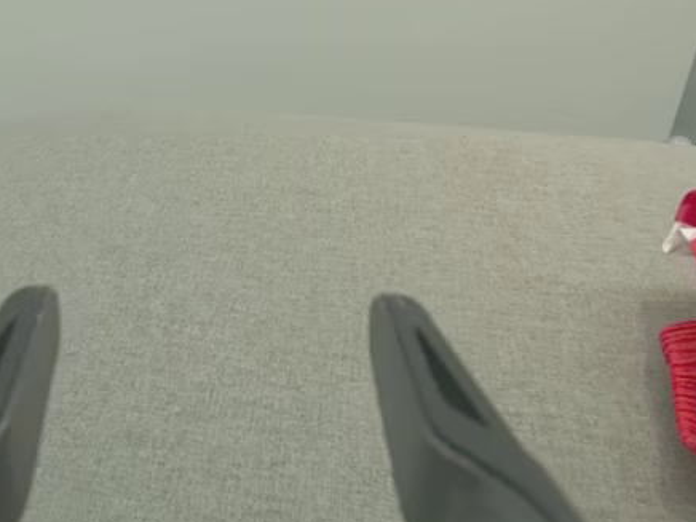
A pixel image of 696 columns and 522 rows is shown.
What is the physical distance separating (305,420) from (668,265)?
0.642 ft

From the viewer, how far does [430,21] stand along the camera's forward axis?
856mm

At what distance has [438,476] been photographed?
0.086 metres

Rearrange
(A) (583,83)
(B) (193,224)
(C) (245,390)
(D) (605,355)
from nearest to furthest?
(C) (245,390) < (D) (605,355) < (B) (193,224) < (A) (583,83)

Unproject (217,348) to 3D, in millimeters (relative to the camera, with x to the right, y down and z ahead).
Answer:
(-51, 35, 306)

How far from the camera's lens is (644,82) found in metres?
0.885

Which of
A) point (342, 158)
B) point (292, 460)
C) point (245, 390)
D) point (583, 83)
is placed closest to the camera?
point (292, 460)

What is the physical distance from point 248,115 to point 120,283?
226 mm

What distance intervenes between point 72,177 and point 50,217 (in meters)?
0.050

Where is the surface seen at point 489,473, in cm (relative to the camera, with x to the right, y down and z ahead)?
(1.4, 2.1, 8.2)

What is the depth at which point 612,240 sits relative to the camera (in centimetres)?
40.1

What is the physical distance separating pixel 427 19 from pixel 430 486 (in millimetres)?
819

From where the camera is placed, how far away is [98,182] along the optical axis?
42.4 cm

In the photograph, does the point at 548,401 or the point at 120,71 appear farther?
the point at 120,71

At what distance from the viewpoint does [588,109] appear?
35.46 inches

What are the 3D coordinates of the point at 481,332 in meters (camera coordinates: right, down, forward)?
(0.052, 0.029, 0.329)

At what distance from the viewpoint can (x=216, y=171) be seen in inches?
17.49

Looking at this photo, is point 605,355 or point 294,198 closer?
point 605,355

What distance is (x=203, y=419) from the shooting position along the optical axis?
0.904 feet

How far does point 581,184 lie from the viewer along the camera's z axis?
45.8cm

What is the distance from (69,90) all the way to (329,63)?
31.1 cm

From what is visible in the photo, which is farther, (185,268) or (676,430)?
(185,268)

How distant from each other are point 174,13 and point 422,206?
0.552 metres
